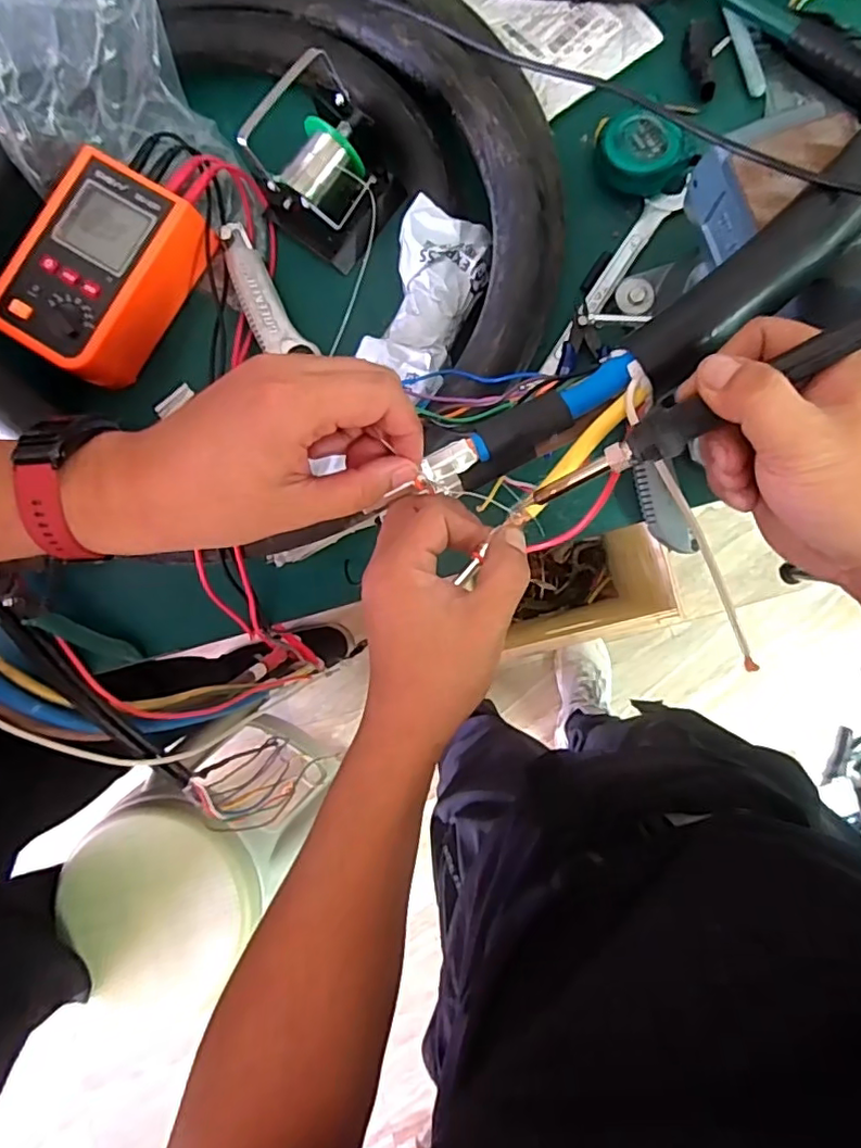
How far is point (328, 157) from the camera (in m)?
0.437
